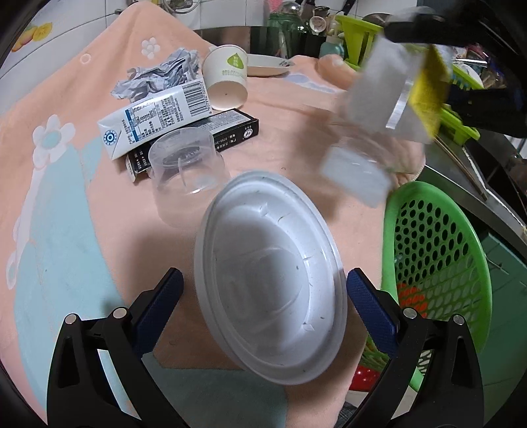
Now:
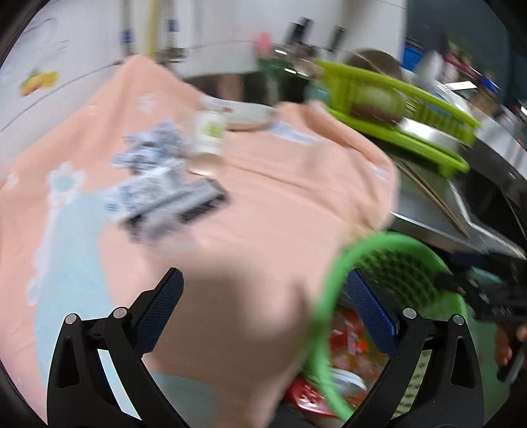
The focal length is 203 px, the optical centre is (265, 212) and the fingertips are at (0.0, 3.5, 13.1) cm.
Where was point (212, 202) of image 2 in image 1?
[242, 130]
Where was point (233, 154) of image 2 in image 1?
[255, 91]
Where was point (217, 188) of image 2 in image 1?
[244, 115]
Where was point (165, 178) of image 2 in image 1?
[181, 99]
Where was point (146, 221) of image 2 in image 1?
[157, 150]
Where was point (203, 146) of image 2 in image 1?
[222, 76]
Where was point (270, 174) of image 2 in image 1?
[301, 110]
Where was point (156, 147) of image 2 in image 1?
[167, 76]
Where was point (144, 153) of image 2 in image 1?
[152, 80]
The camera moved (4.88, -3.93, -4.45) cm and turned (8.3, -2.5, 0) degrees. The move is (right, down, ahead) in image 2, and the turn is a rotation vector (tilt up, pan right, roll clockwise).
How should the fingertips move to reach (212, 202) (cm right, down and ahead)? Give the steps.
Match in image 1: (242, 130)
Lens distortion: small
Without the rotation = (242, 130) rotated by (-8.3, 2.5, 0) degrees = (252, 163)
Parallax in x = 252 - 212 = 40 px
Pixels from centre = 252 - 265 = -13 px
Depth = (focal length · move right - pixels from centre · move ahead) / parallax = (203 · 4.88 - (-13) · (-4.45)) / 40 = (990.64 - 57.85) / 40 = 932.79 / 40 = 23.3 cm
Right of the camera = (x - centre x) · depth / focal length = (212 - 265) · 23.3 / 203 = -6.1 cm
Down from the camera = (y - centre y) · depth / focal length = (202 - 212) · 23.3 / 203 = -1.1 cm
From the fingertips = (right, down, depth) - fingertips = (-6.1, -1.1, 23.3) - (0.0, 3.5, 13.1) = (-6.1, -4.6, 10.2) cm
Between the fingers? no
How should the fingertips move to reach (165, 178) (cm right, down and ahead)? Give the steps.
Match in image 1: (181, 99)
Lens distortion: too large to triangulate
Depth by eye ≈ 21.2 cm
Right of the camera ≈ -11.5 cm
Down from the camera ≈ -3.9 cm
From the fingertips = (right, down, depth) - fingertips = (-11.5, -3.9, 21.2) - (0.0, 3.5, 13.1) = (-11.5, -7.4, 8.1) cm
Between the fingers? no
